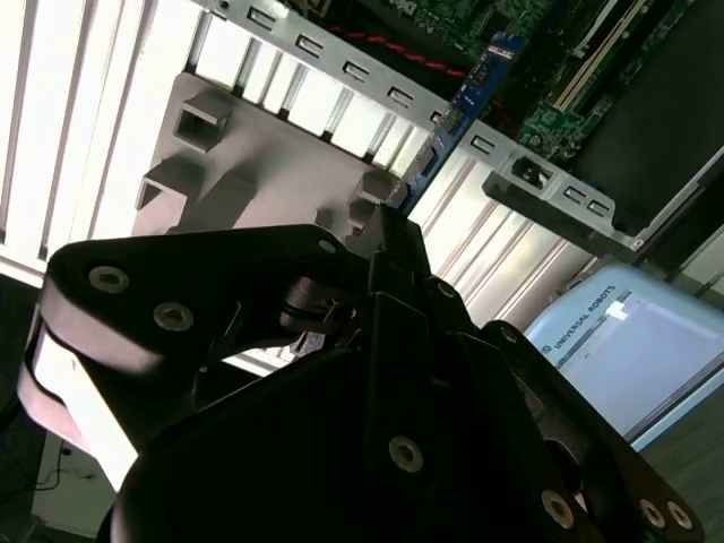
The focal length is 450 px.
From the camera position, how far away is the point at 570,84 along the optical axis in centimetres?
32.1

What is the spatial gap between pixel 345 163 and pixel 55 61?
24.3 cm

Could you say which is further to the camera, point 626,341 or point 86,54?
point 626,341

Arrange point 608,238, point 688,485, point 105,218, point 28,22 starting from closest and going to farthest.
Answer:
1. point 608,238
2. point 28,22
3. point 105,218
4. point 688,485

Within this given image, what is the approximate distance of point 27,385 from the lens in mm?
87

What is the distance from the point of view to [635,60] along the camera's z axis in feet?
1.066

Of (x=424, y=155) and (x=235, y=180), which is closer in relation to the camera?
(x=424, y=155)

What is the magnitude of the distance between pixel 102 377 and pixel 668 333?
502mm

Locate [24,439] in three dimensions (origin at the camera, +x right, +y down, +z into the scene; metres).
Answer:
(-1.327, 0.677, 1.747)

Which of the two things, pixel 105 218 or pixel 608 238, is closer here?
pixel 608 238

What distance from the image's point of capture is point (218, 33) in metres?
0.338

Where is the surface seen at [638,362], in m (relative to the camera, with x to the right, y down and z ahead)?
(0.285, 0.097, 0.456)

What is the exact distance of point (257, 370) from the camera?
51.4 cm

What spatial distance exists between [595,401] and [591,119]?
30.5cm

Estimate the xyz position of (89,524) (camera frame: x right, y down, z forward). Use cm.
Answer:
(-119.2, 112.9, 195.0)

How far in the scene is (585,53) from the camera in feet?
0.878

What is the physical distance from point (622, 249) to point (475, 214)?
0.565 ft

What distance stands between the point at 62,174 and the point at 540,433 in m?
0.453

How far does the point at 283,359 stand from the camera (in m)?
0.506

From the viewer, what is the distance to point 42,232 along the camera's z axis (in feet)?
1.414

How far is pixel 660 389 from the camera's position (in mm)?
483

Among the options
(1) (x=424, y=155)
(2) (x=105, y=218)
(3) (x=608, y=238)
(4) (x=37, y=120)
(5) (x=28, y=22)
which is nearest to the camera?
(1) (x=424, y=155)

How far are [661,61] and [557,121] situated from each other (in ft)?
0.246
